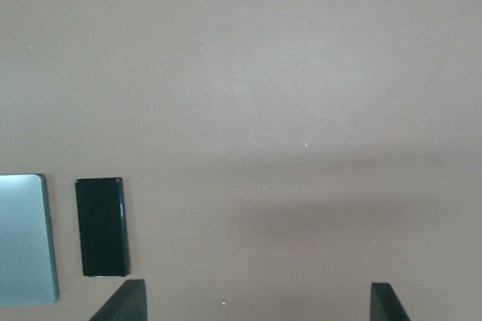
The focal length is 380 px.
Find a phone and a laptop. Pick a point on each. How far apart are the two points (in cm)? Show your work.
Phone: at (103, 226), depth: about 58.8 cm
Laptop: at (9, 238), depth: about 59.2 cm
Offset across the image: about 15.3 cm
Depth offset = 59.2 - 58.8 = 0.4 cm
Straight-line distance = sqrt(offset across the image^2 + depth offset^2) = sqrt(15.3^2 + 0.4^2) = 15.3 cm
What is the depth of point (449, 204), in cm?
57.3
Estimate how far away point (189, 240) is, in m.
0.592
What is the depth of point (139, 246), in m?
0.596
